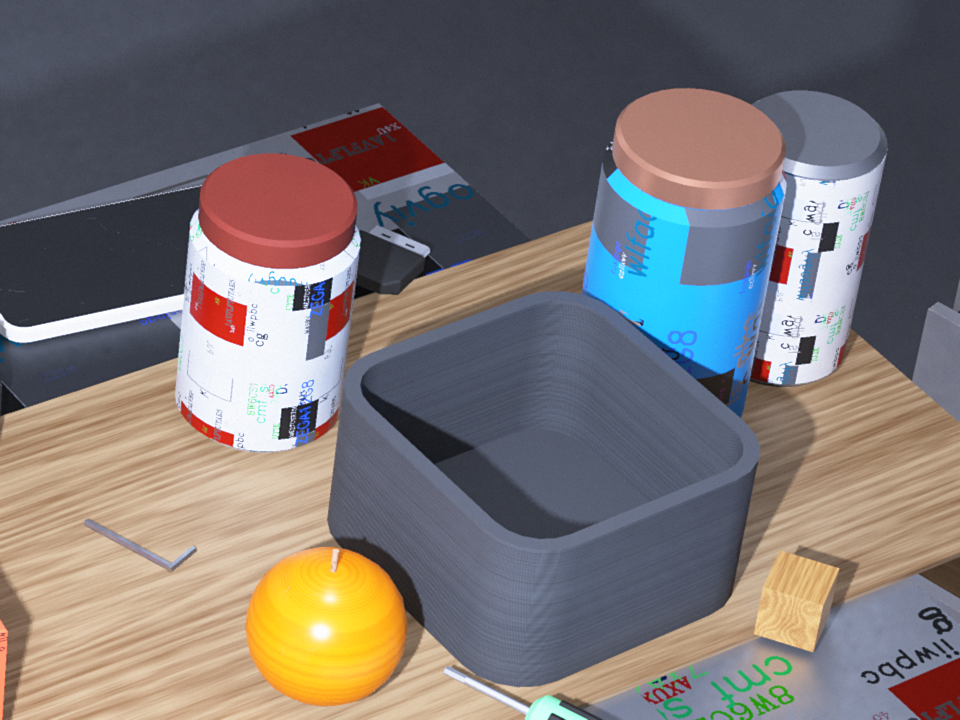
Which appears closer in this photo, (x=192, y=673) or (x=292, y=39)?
(x=192, y=673)

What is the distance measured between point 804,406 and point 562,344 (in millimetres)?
132

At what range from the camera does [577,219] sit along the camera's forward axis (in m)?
3.38

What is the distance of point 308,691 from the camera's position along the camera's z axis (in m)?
1.72

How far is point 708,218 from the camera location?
71.86 inches

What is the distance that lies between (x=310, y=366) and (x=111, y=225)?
7.10 inches

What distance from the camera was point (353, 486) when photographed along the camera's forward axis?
5.925 feet

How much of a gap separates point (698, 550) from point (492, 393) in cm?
13.6

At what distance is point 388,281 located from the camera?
196.8cm

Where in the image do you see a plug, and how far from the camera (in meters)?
[388, 261], 1.979 meters

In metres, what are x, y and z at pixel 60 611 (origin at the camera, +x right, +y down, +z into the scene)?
(-0.172, 0.103, 1.777)

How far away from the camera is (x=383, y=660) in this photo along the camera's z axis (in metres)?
1.72

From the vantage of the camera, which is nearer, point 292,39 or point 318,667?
point 318,667

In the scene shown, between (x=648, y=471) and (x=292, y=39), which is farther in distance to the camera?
(x=292, y=39)

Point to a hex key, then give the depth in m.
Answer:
(140,550), 1.809 m

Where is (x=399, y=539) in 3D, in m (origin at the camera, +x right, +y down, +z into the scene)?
(-0.033, 0.074, 1.789)

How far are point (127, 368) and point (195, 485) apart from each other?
8.7 centimetres

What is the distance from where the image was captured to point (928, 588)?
112.84 inches

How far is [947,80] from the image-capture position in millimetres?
3595
